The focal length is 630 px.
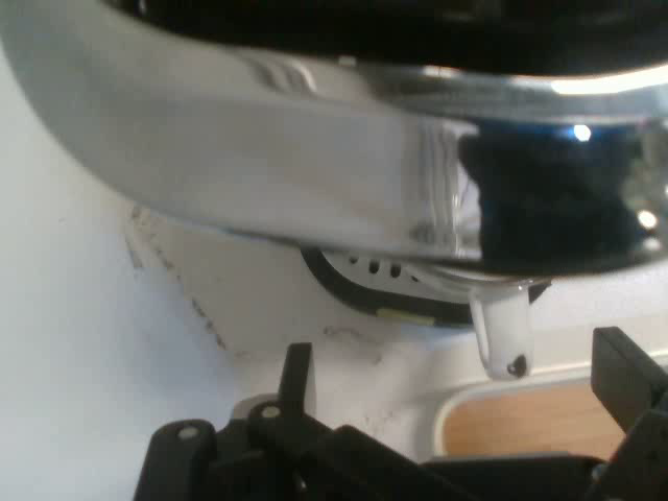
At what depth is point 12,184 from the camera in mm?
300

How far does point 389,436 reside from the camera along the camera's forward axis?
26.2cm

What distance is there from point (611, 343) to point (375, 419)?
0.414ft

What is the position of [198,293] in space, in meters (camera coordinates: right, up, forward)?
(-0.060, -0.020, 0.281)

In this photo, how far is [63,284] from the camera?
0.289m

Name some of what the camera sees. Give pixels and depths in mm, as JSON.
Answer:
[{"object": "mug", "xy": [503, 326], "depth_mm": 183}, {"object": "tray", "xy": [522, 422], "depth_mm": 256}]

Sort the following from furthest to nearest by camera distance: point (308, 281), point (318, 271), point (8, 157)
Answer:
point (8, 157) > point (308, 281) > point (318, 271)

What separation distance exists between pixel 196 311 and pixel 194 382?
0.101ft

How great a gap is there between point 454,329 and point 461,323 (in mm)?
19

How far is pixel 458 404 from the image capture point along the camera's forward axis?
259mm

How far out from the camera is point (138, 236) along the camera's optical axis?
0.948ft

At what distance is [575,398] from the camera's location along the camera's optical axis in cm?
25.6

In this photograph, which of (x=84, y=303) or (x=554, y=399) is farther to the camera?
(x=84, y=303)

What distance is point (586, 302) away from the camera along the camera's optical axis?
26.4 cm

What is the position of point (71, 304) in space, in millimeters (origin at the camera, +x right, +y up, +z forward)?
(-119, -25, 287)

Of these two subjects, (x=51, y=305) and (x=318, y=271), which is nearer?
(x=318, y=271)

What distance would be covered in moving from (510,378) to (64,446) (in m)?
0.196

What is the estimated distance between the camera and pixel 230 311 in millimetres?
278
